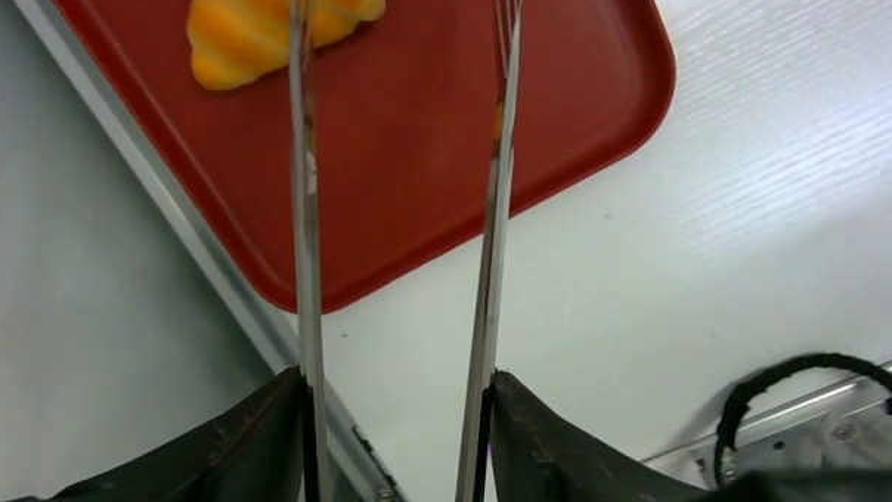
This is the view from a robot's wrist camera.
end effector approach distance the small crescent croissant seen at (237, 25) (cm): 16
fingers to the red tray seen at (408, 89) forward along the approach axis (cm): 17
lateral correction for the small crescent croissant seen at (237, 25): left
